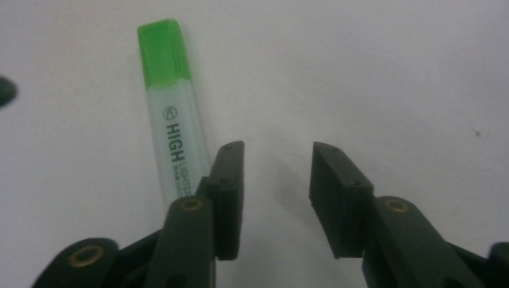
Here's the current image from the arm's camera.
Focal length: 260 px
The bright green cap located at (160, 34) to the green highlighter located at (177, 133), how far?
5.6 centimeters.
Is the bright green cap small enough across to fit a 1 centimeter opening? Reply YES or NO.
NO.
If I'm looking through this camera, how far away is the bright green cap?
13.9 centimeters.
